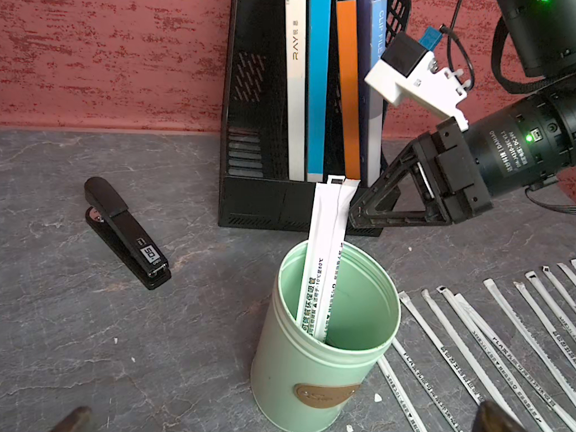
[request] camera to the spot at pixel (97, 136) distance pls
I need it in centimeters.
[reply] 61.7
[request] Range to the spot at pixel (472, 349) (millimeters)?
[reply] 490
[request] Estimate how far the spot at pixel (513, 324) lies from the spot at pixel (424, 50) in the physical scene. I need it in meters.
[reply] 0.416
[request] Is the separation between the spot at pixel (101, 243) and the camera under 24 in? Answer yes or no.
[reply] yes
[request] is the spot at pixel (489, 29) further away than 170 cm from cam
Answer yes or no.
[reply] no
